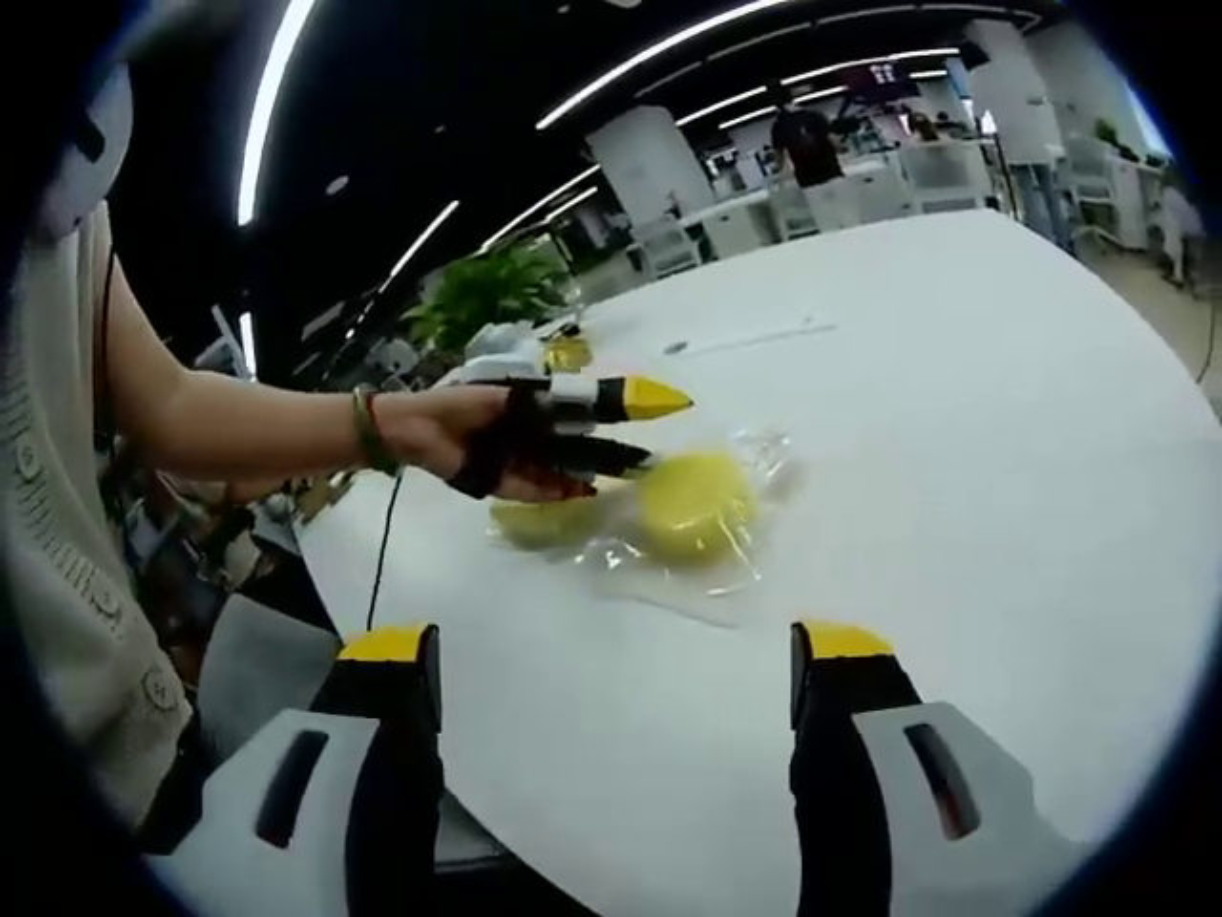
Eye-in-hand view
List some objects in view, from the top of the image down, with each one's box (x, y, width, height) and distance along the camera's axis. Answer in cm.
- white desk: [680, 157, 208, 70]; 194.1 cm
- white office chair: [769, 178, 50, 63]; 241.8 cm
- white office chair: [632, 216, 71, 65]; 317.5 cm
- green potted plant: [407, 246, 162, 107]; 79.5 cm
- green bracelet: [353, 386, 48, 90]; 26.2 cm
- clear plastic bag: [493, 432, 296, 195]; 24.9 cm
- yellow round object: [638, 453, 118, 109]; 25.4 cm
- yellow round object: [491, 497, 110, 51]; 37.8 cm

